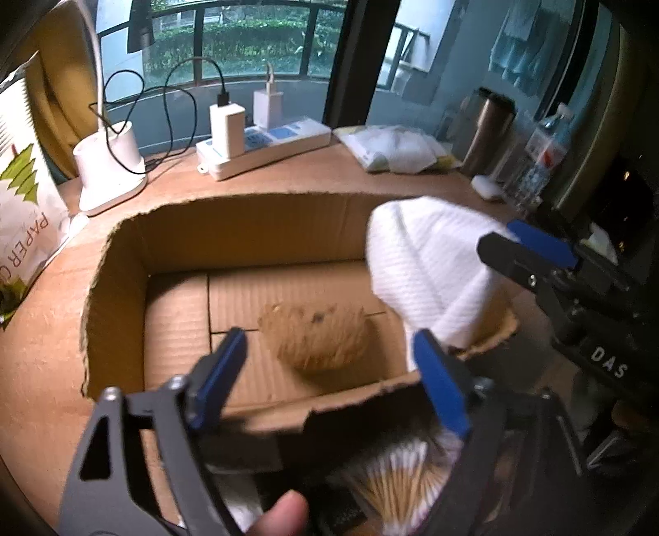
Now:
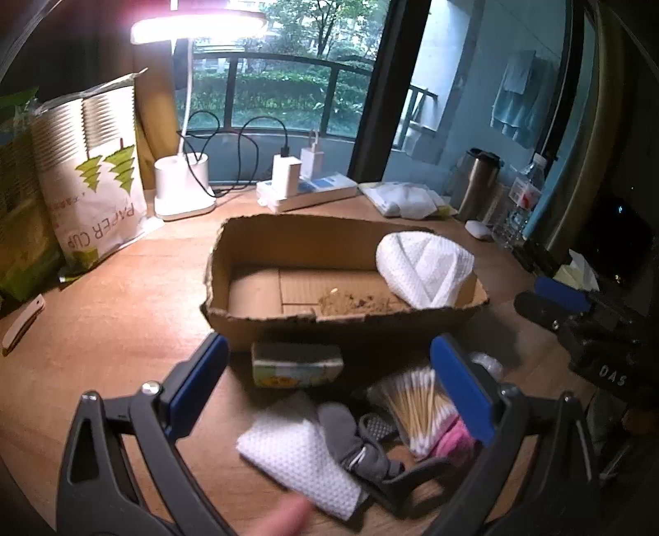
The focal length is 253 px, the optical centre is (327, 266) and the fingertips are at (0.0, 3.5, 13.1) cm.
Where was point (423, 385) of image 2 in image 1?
[407, 467]
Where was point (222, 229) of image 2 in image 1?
[109, 242]
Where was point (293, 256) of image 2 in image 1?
[230, 253]
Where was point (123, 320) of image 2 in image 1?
[51, 365]
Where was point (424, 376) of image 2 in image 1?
[410, 455]
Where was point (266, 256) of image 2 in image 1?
[192, 259]
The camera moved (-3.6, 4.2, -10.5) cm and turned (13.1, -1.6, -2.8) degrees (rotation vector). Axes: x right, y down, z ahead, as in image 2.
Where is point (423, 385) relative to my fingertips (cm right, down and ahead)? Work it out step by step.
Same point in image 1: (407, 467)
Lens distortion: too large to triangulate
Depth ≈ 18.1 cm
Right of the camera ≈ 7.9 cm
Down from the camera ≈ 9.8 cm
Offset = (right, down, depth) − fingertips = (7.9, 9.8, 18.1) − (0.0, 3.5, 13.1) = (7.9, 6.3, 5.0) cm
Would closing now pinch that exact spot? no
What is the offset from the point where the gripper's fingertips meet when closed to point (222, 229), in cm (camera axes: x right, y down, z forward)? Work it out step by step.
Same point in image 1: (109, 242)
Lens distortion: too large to triangulate
Depth ≈ 22.7 cm
Right of the camera ≈ -10.1 cm
Down from the camera ≈ -3.6 cm
Offset = (right, down, depth) − fingertips = (-10.1, -3.6, 22.7) − (0.0, 3.5, 13.1) = (-10.1, -7.1, 9.6) cm
Would closing now pinch that exact spot? no
